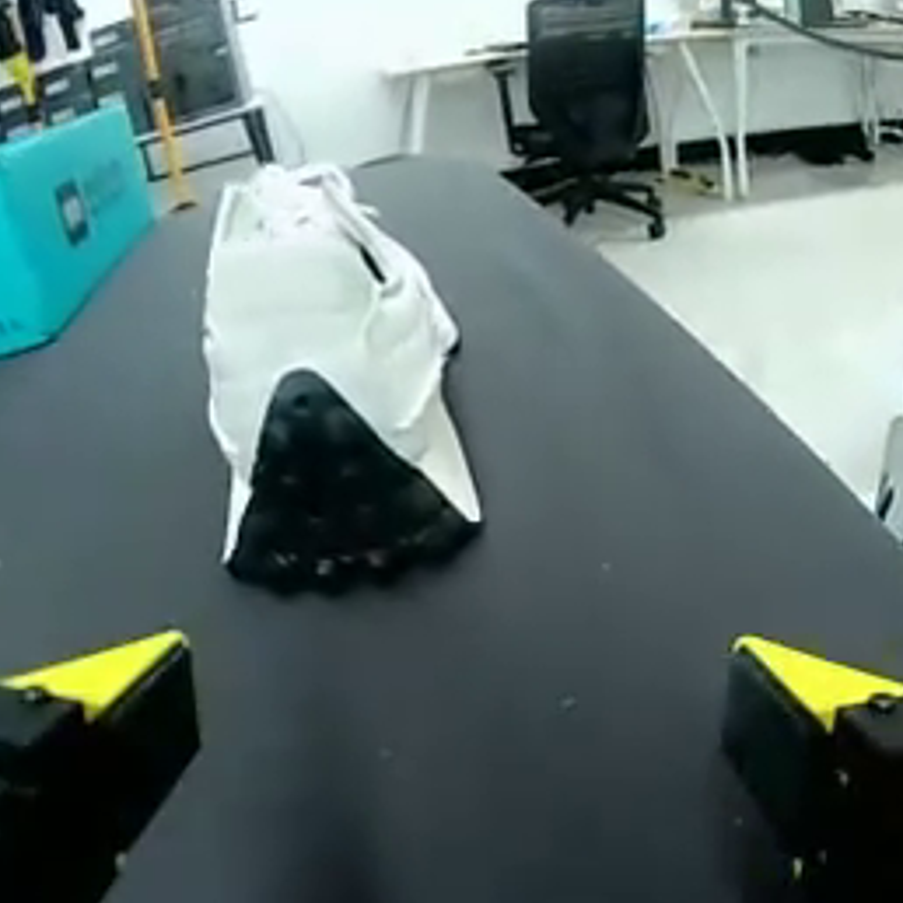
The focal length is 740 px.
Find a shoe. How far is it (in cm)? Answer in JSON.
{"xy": [330, 337], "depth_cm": 21.2}
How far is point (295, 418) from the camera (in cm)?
20.8
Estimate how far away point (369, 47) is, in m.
3.049
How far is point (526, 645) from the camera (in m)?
0.208
